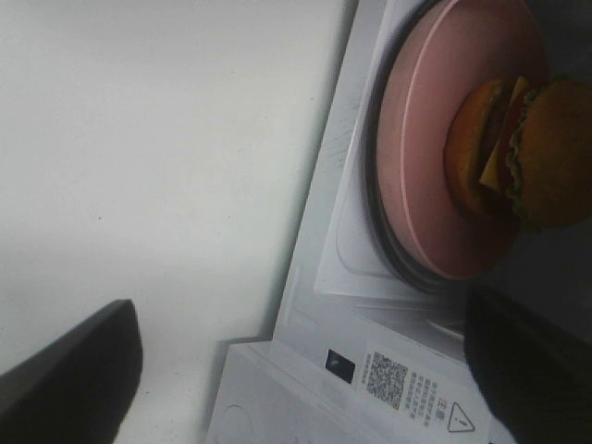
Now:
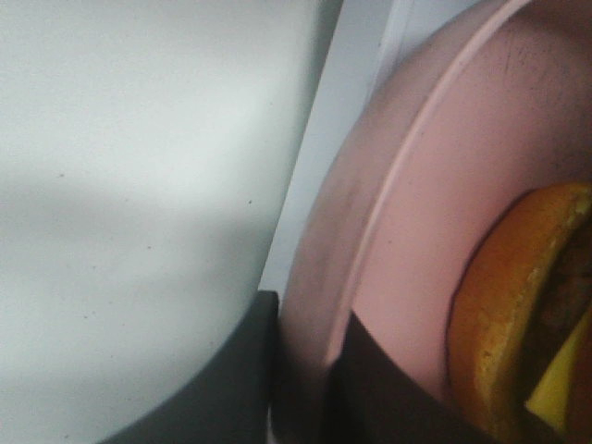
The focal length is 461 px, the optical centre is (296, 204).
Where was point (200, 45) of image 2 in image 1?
out of view
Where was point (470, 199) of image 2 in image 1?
[441, 86]
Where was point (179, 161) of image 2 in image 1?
[286, 63]
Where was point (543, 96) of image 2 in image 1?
[478, 32]
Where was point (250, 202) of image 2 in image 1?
[317, 93]
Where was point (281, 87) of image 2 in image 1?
[336, 28]
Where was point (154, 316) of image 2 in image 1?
[270, 151]
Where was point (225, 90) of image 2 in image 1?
[309, 26]
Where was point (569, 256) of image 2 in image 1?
[490, 113]
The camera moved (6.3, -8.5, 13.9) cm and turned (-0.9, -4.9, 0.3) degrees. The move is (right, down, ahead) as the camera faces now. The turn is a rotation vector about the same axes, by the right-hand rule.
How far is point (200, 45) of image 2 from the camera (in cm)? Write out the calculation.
Same point in image 1: out of view, so can't triangulate
Estimated depth ≈ 17.0 cm
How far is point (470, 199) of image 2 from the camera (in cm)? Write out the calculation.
Same point in image 1: (441, 86)
Lens distortion: small
With the camera's turn undone = (441, 86) rotated by (0.9, 4.9, -0.3) degrees = (486, 74)
Shift in y = 74 - 199 = -125 px
Pixels from centre = 74 - 204 = -130 px
Depth = (focal length × move down - pixels from centre × move ahead) / shift = (461 × (-8.5) - (-130) × 13.9) / (-125) = (-3918.5 - (-1807)) / (-125) = -2111.5 / (-125) = 16.9 cm
